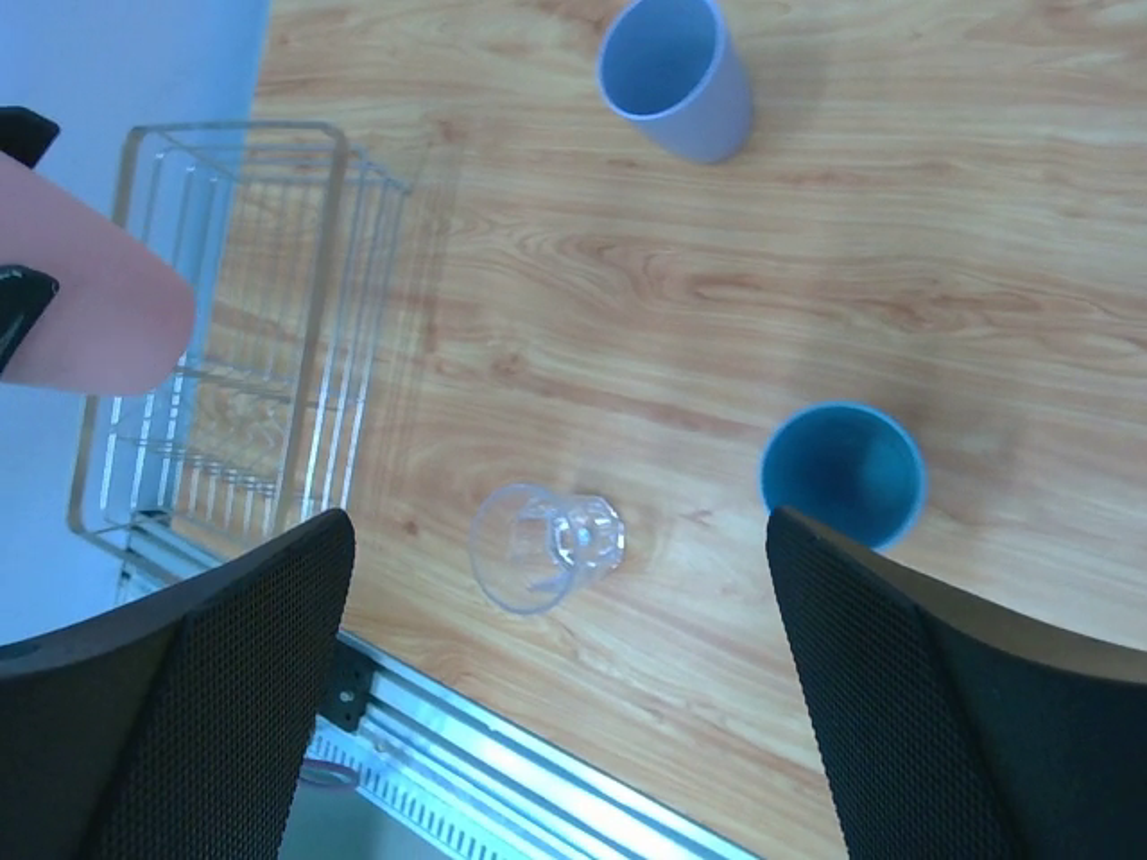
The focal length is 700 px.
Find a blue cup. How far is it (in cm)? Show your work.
Pixel: (671, 70)
Opposite edges: (599, 81), (748, 81)
Span in the image = 748 − 599 = 149 px
Actual span ≈ 9.1 cm
Distance from the camera = focal length × actual span ÷ span in the image = 700 × 9.1 ÷ 149 = 42.8 cm
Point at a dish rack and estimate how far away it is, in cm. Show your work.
Pixel: (276, 215)
Opposite edges: (208, 550), (272, 123)
Span in the image = √((272 − 208)² + (550 − 123)²) = 432 px
Actual span ≈ 46.6 cm
Distance from the camera = focal length × actual span ÷ span in the image = 700 × 46.6 ÷ 432 = 75.5 cm
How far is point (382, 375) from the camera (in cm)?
63.7
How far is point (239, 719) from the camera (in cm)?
9.7
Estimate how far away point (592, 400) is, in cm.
52.8
